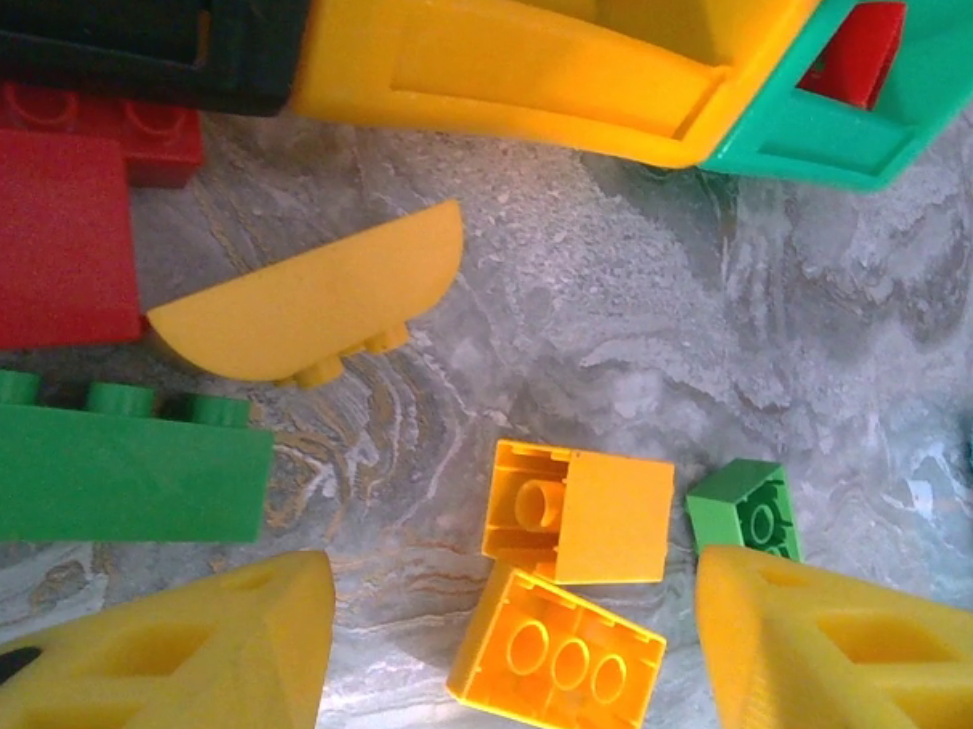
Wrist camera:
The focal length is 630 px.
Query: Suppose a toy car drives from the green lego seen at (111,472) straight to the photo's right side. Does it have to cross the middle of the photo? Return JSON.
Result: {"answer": "yes"}
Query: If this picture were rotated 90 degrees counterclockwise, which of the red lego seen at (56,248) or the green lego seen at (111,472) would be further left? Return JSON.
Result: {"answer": "the red lego"}
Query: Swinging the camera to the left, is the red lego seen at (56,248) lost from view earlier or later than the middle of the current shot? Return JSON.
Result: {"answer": "later"}
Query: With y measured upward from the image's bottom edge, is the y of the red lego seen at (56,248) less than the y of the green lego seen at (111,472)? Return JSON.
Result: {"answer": "no"}
